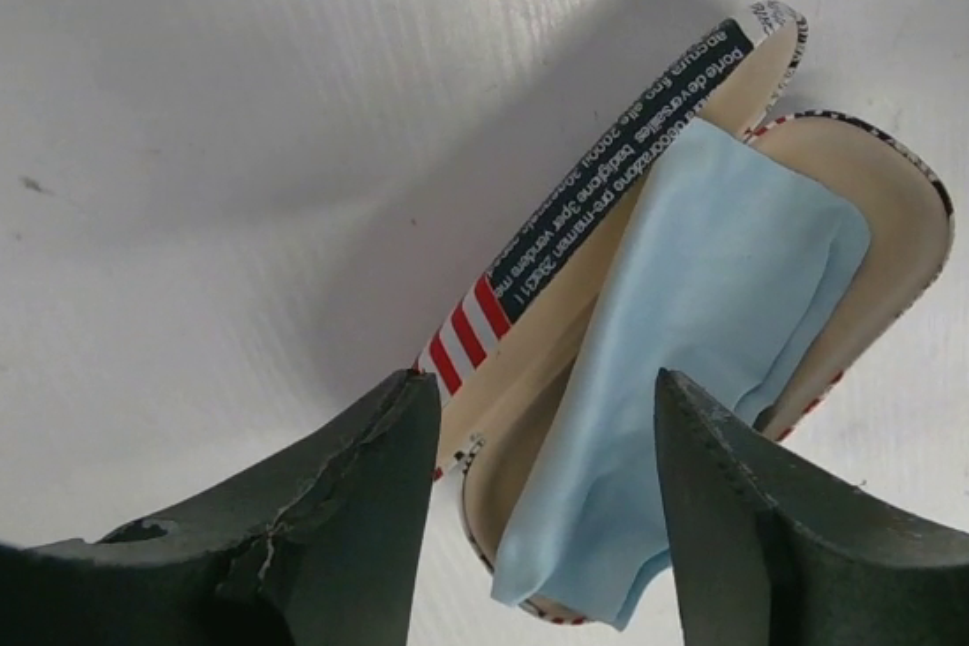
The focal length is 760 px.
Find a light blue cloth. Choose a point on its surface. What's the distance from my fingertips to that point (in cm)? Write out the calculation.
Where the fingertips would meet: at (555, 401), depth ≈ 14.9 cm
Light blue cloth: at (745, 242), depth ≈ 20.4 cm
Forward = object depth − fingertip depth = 20.4 − 14.9 = 5.5 cm
Right of the fingertips ≈ 5.0 cm
Down from the fingertips ≈ -3.6 cm
Distance = √(forward² + right² + down²) = √(5.5² + 5.0² + (-3.6)²) = 8.3 cm
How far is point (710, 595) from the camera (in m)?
0.097
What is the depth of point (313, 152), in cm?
18.4
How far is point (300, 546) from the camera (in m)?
0.071
